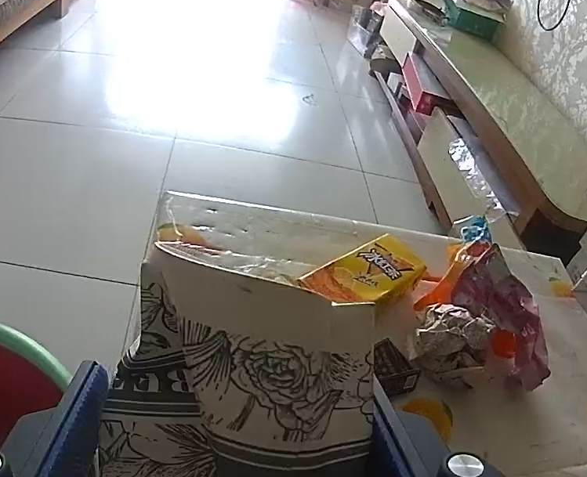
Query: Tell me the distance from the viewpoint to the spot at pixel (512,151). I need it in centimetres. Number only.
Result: 99.8
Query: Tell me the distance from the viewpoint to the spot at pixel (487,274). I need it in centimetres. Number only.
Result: 41.5
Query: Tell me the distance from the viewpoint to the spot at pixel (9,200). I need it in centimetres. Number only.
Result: 102.3
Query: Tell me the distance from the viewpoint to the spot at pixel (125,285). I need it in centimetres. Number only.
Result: 94.0
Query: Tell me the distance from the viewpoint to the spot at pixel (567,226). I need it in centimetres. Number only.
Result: 84.9
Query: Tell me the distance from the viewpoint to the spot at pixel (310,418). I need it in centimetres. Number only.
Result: 7.7
